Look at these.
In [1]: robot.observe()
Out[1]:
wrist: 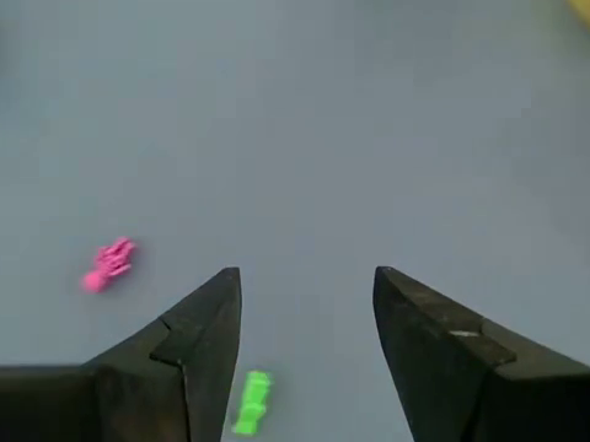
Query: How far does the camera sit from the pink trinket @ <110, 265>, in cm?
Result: 21.8
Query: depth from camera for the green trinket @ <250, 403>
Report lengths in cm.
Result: 21.1
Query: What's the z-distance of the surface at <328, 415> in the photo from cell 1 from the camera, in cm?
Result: 22.6
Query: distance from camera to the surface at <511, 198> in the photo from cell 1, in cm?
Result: 25.6
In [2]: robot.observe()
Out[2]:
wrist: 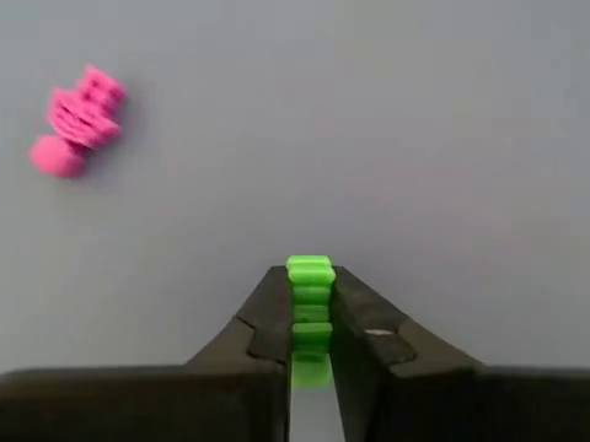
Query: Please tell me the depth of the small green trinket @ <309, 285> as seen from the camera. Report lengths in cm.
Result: 9.5
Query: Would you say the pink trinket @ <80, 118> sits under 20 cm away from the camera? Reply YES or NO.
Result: YES
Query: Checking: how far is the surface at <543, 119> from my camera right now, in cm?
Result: 11.8
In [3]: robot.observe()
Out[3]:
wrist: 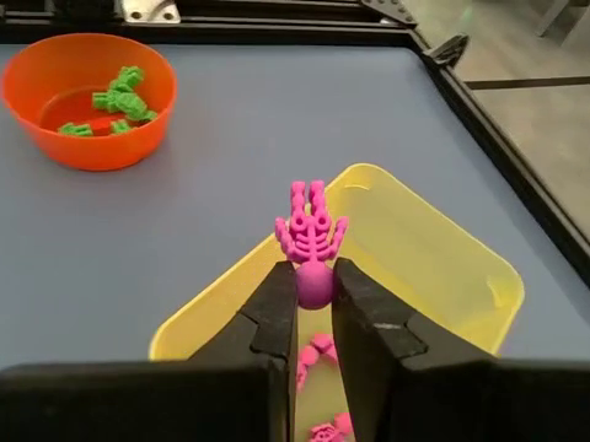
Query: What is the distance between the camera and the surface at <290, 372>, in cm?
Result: 7.2
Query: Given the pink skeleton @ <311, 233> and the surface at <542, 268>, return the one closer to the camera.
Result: pink skeleton @ <311, 233>
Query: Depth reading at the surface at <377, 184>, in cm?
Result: 27.0
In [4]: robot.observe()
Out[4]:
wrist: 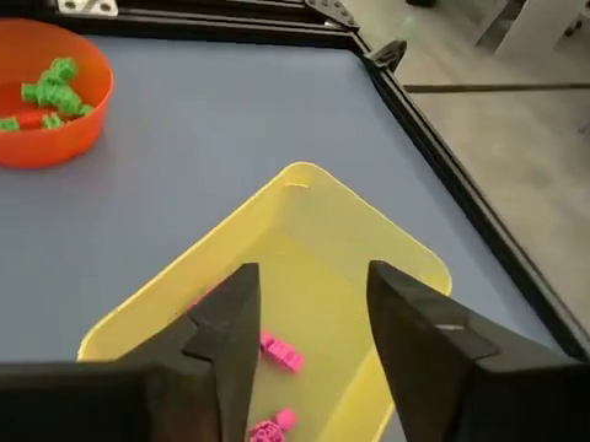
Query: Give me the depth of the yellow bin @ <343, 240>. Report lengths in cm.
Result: 28.4
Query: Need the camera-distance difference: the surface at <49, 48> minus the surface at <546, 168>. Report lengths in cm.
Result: -184.2
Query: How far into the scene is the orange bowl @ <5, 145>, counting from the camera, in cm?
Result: 24.4
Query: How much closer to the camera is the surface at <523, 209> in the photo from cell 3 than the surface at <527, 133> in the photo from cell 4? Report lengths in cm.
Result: 194.5
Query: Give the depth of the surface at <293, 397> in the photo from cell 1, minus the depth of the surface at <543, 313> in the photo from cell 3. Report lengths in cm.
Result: -8.7
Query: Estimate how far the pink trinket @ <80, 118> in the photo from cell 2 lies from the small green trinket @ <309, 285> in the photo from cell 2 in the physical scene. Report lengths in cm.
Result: 8.3
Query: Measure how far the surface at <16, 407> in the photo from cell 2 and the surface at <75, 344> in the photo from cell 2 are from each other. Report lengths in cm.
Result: 10.5
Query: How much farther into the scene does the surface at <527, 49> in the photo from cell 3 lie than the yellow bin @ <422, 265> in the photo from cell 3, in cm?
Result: 227.6
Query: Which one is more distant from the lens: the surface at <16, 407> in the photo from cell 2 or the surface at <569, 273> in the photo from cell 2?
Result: surface at <569, 273> in the photo from cell 2
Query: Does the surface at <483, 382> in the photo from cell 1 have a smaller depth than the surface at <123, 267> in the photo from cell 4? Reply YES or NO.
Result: YES
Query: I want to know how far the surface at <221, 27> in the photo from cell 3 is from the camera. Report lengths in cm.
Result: 40.7
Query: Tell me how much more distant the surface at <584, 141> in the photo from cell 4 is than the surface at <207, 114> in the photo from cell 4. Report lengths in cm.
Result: 210.7
